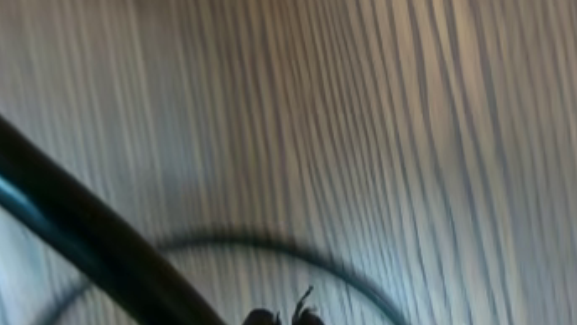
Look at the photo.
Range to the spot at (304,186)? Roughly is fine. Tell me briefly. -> I'd estimate 19 centimeters.
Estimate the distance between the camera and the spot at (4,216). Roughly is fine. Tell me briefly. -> Roughly 18 centimeters from the viewpoint.
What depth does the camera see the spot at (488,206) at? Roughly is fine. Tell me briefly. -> I'd estimate 19 centimeters.
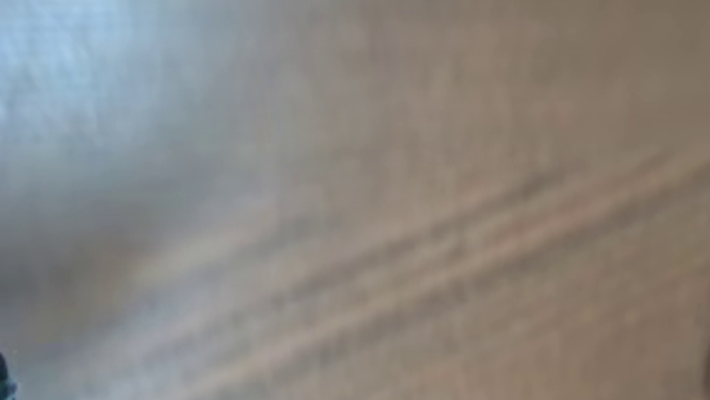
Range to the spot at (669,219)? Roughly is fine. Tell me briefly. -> I'd estimate 34 centimeters.
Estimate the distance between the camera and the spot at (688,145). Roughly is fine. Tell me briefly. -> Roughly 34 centimeters from the viewpoint.
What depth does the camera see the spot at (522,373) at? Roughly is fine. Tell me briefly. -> I'd estimate 31 centimeters.
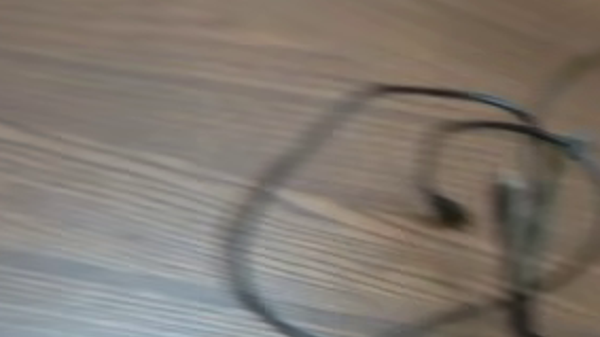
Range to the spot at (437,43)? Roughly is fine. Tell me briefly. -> I'd estimate 56 centimeters.
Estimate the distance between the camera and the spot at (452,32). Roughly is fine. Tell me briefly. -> Roughly 57 centimeters from the viewpoint.
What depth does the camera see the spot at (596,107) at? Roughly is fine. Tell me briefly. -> I'd estimate 61 centimeters.
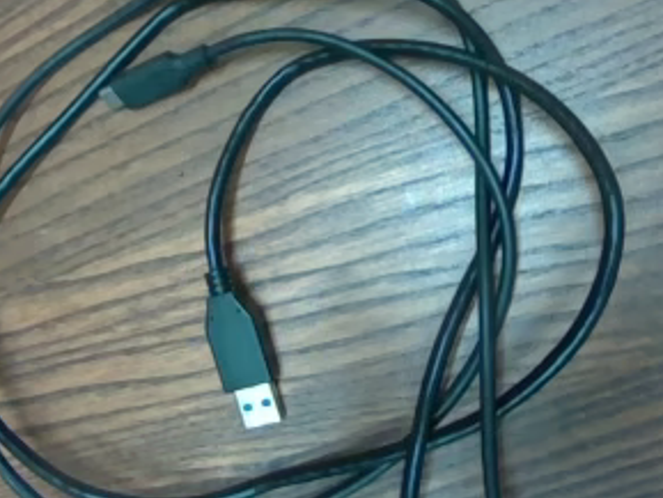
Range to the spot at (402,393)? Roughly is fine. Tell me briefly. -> I'd estimate 22 centimeters.
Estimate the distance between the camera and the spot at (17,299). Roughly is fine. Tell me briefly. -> Roughly 25 centimeters from the viewpoint.
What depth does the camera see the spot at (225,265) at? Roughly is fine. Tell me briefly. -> I'd estimate 23 centimeters.
